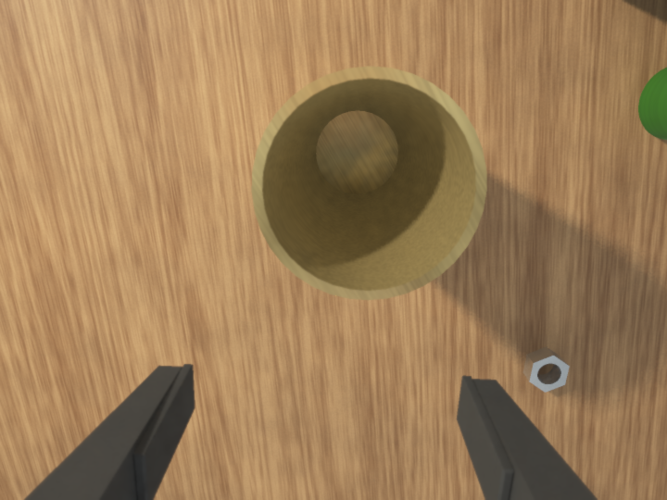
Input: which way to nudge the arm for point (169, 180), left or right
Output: From what I can see, left.
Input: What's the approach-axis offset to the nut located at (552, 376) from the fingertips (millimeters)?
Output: 132 mm or so.
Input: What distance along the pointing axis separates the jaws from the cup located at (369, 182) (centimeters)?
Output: Approximately 13.5 cm.
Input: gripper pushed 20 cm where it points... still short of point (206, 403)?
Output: No
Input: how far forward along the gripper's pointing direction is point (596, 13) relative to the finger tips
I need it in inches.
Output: Approx. 5.5 in.
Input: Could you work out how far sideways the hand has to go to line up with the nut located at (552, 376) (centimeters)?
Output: Looks like 11.9 cm to the right.
